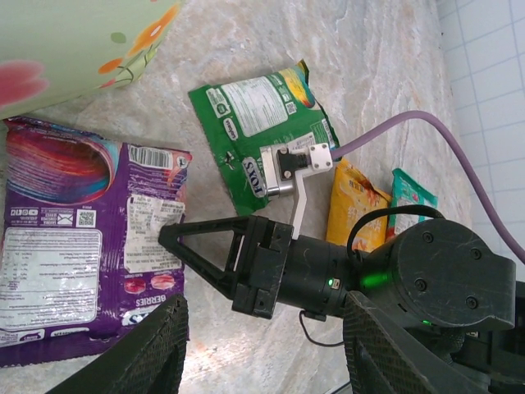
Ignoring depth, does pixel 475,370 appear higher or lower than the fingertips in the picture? lower
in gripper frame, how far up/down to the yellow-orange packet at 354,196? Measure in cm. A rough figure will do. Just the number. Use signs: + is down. 11
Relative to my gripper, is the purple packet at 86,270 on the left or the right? left
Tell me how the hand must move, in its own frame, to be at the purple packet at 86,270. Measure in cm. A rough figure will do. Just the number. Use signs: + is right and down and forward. (-12, 7, 10)
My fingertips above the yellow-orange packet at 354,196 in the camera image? no
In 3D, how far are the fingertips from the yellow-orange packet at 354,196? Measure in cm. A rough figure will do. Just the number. 34
